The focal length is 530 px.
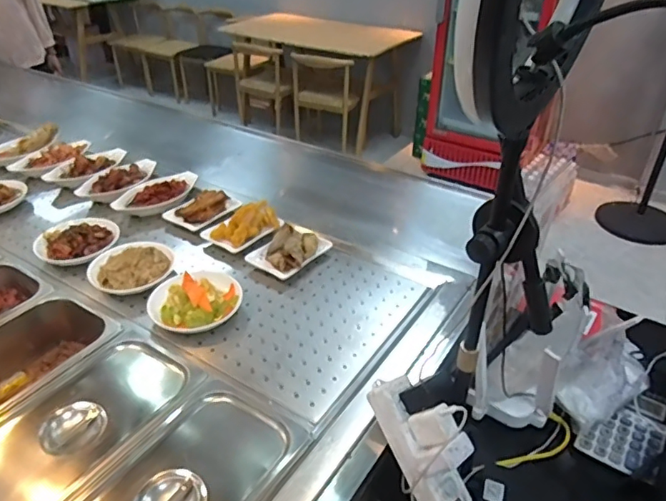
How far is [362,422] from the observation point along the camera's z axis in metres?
0.667

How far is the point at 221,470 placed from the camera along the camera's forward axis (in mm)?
625

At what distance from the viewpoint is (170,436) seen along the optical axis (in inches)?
26.05

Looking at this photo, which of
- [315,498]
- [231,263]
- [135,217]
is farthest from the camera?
[135,217]

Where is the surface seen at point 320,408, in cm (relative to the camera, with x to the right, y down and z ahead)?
(-1.7, 21.0, 70.3)

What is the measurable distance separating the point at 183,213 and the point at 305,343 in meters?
0.431

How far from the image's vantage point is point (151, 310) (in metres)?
0.841

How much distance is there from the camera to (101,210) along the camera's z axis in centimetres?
112.9

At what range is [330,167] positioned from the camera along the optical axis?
1426mm

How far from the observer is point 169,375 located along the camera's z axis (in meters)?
0.755

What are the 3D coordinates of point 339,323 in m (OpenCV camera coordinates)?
(0.010, 0.117, 0.848)

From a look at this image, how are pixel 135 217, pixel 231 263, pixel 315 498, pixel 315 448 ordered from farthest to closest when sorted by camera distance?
pixel 135 217 > pixel 231 263 > pixel 315 448 > pixel 315 498

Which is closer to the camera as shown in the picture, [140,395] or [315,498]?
[315,498]

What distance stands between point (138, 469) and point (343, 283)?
0.444 meters

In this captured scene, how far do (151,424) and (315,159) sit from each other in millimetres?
924

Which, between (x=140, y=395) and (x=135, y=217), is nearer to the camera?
(x=140, y=395)

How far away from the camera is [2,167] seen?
4.176 ft

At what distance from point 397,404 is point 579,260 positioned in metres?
2.370

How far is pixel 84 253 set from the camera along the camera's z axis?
3.145 feet

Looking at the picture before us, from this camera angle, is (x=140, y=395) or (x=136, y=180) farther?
(x=136, y=180)

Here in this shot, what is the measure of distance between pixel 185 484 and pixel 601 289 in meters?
2.462

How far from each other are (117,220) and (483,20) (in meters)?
0.955

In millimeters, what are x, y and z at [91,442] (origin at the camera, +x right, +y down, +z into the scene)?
(-306, 243, 667)
